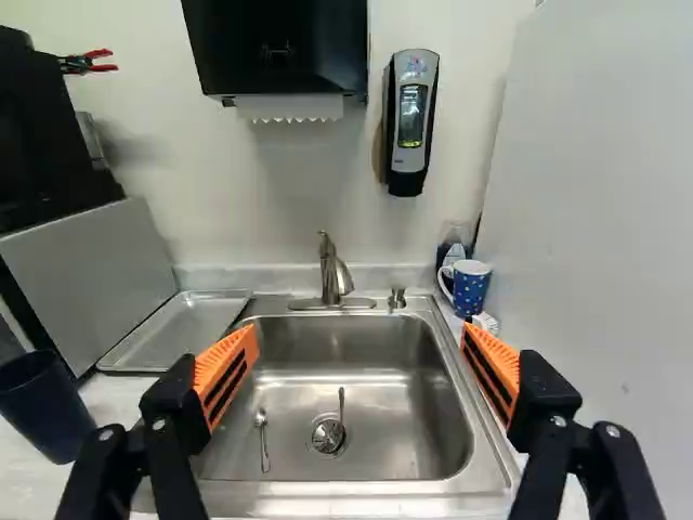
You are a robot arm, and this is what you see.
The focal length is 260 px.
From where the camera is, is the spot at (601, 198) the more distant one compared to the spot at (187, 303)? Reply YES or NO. NO.
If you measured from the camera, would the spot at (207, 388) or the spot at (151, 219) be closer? The spot at (207, 388).
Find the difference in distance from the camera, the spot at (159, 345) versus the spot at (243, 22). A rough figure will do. 9 inches.
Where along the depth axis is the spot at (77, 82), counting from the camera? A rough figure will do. 24 inches.
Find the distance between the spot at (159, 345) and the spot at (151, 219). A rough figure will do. 13 inches.
